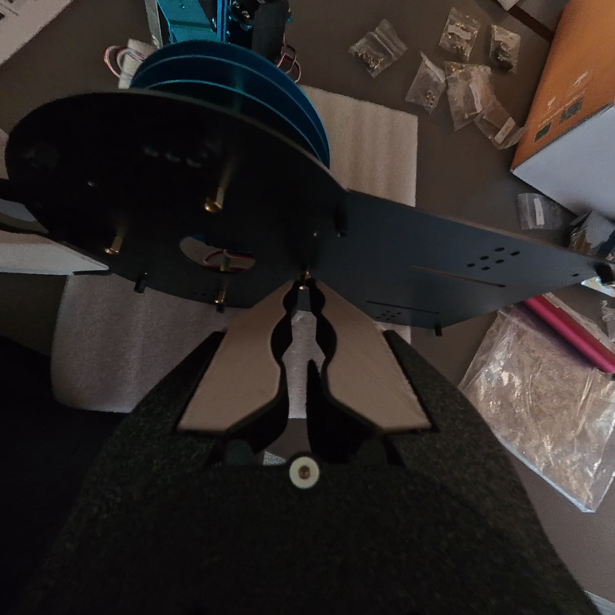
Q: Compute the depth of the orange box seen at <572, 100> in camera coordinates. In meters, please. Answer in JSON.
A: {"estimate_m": 0.245}
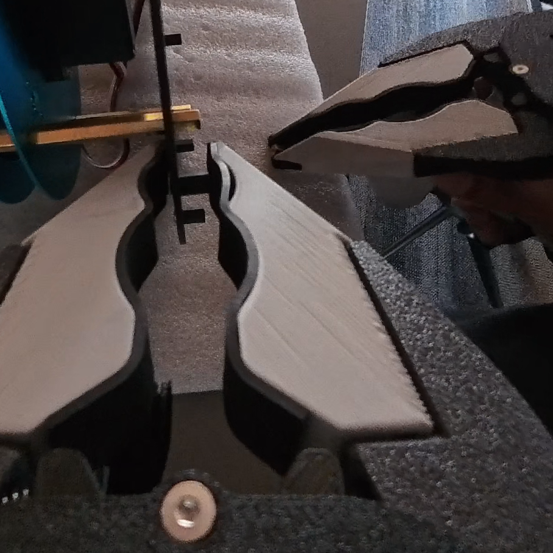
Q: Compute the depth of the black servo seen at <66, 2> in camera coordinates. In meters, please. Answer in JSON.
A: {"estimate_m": 0.130}
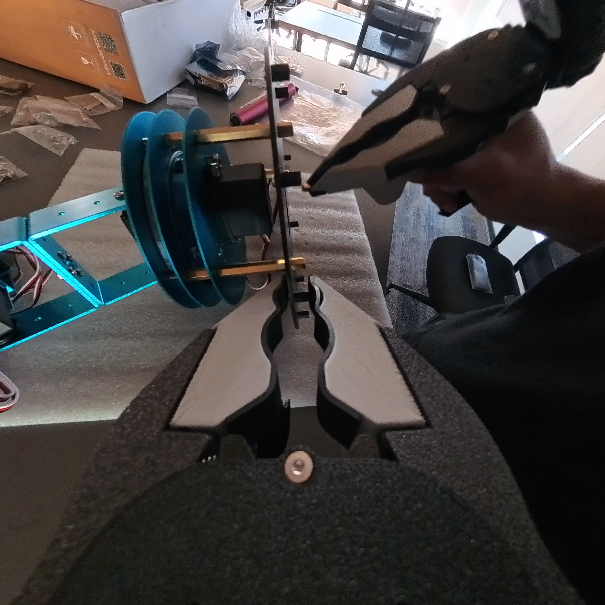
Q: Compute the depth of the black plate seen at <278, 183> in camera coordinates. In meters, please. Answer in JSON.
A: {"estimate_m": 0.097}
